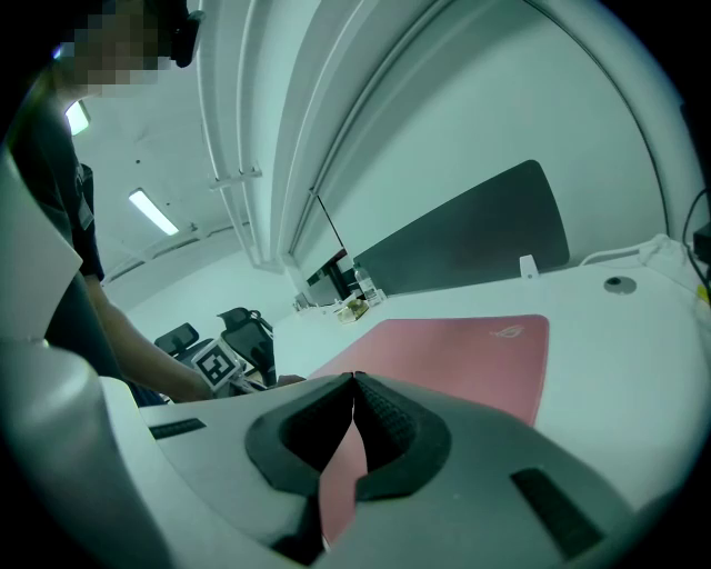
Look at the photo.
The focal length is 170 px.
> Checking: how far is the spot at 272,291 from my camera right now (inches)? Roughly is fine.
121 in.
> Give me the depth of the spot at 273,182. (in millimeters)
1268 mm.
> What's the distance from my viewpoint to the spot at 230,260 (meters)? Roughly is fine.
2.90 m.
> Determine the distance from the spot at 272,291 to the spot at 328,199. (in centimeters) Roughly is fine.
241 cm.
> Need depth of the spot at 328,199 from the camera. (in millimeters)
1260 mm.
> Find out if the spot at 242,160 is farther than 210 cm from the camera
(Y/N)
N.
